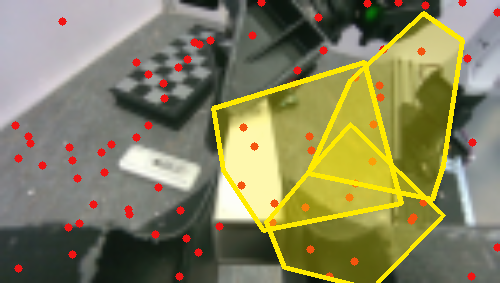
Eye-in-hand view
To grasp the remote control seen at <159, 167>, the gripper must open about 0.05 meters.
